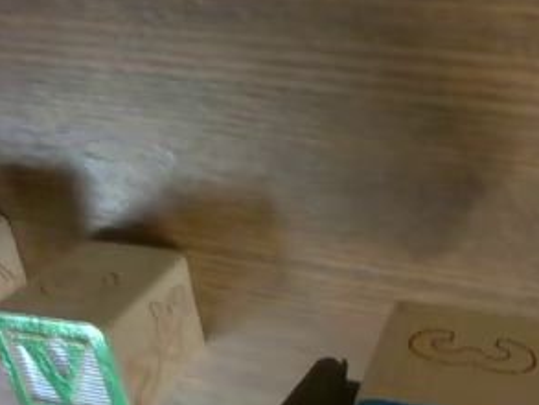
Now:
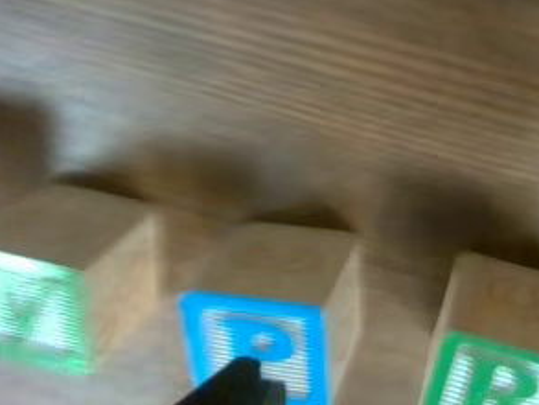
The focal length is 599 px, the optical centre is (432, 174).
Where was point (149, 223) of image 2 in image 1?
[181, 270]
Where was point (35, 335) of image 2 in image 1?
[77, 395]
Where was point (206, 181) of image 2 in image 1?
[227, 220]
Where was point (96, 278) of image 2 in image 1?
[126, 332]
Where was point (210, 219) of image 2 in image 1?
[237, 259]
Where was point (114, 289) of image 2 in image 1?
[148, 341]
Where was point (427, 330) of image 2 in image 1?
hidden
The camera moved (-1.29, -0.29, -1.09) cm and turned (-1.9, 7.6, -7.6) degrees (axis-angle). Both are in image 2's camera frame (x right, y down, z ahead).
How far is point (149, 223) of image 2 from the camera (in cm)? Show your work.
Same point in image 1: (181, 270)
Lens distortion: small
Corrected for the turn = (181, 270) rotated by (1.9, -7.6, 7.6) degrees = (73, 214)
Disparity in x = 73 - 149 = -76 px
Pixels from centre = 73 - 432 = -359 px
Depth = (focal length · move right - pixels from centre · move ahead) / disparity = (599 · (-1.29) - (-359) · (-1.09)) / (-76) = (-772.71 - 391.31) / (-76) = -1164.02 / (-76) = 15.3 cm
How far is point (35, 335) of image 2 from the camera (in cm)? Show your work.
Same point in image 1: (77, 395)
Lens distortion: small
Corrected for the turn = (77, 395) rotated by (1.9, -7.6, 7.6) degrees = (-64, 335)
Disparity in x = -64 - 35 = -99 px
Pixels from centre = -64 - 432 = -496 px
Depth = (focal length · move right - pixels from centre · move ahead) / disparity = (599 · (-1.29) - (-496) · (-1.09)) / (-99) = (-772.71 - 540.64) / (-99) = -1313.35 / (-99) = 13.3 cm
